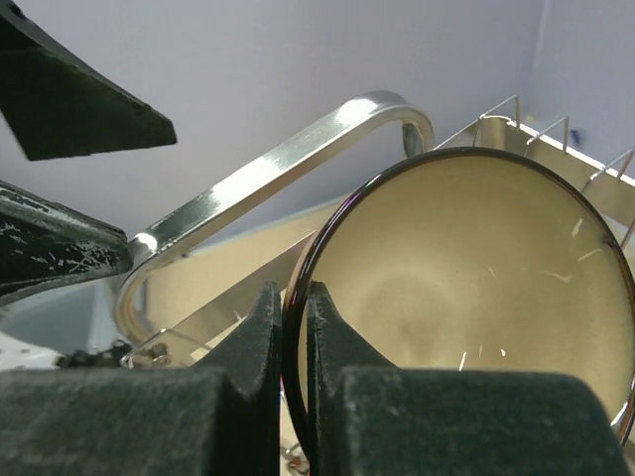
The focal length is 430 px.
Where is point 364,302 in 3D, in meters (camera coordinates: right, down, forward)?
(0.017, 0.024, 0.157)

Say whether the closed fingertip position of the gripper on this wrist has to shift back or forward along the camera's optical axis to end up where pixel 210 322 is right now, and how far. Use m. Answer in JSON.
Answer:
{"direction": "forward", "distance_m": 0.078}

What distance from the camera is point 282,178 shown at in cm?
20.5

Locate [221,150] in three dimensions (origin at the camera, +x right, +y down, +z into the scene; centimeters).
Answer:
(-15.0, -13.7, 66.9)

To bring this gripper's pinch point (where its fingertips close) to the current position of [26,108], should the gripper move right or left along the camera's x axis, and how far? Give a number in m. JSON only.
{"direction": "left", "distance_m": 0.125}

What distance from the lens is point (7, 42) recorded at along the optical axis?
0.572 feet

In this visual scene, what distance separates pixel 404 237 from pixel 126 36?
51.3cm

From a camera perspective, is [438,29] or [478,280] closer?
[478,280]

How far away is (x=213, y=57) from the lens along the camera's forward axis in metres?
0.566

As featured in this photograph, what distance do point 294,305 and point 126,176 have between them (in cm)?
62.9

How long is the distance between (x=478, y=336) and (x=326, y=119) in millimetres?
125

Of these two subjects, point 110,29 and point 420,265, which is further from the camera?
point 110,29

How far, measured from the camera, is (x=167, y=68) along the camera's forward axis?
0.562 meters

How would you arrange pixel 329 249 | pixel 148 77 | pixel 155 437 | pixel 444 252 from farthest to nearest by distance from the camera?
pixel 148 77, pixel 444 252, pixel 329 249, pixel 155 437

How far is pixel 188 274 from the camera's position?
745 millimetres

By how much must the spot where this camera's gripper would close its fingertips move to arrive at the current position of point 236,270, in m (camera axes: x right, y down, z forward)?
(-0.129, 0.037, 0.573)

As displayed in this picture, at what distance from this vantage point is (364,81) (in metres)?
0.650

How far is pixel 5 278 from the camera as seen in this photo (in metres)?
0.128

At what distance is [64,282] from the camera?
0.132 meters

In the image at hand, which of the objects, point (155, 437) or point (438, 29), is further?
point (438, 29)

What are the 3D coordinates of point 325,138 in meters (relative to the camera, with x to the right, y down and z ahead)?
(0.004, -0.048, 0.210)

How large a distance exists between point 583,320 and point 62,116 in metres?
0.239

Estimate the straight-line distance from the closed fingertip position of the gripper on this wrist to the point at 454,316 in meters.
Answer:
0.065

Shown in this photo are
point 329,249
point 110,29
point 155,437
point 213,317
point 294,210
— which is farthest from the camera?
point 294,210

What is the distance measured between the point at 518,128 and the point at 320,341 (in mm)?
210

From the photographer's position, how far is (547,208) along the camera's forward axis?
0.536 feet

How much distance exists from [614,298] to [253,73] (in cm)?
53.9
